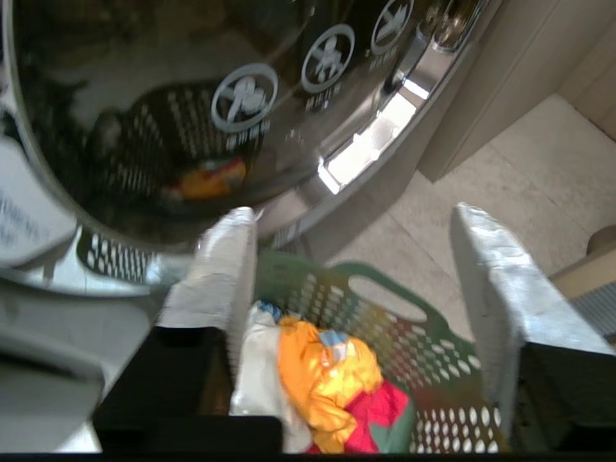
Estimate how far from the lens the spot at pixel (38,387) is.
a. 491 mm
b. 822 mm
a. 491 mm
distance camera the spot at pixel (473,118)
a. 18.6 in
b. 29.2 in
b. 29.2 in
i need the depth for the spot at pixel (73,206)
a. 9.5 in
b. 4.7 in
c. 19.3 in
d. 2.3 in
a. 9.5 in
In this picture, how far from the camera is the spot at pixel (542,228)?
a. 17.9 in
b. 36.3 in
b. 36.3 in
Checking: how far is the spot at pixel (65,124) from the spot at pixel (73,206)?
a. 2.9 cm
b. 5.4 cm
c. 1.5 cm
b. 5.4 cm
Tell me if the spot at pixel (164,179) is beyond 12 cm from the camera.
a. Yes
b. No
a. Yes
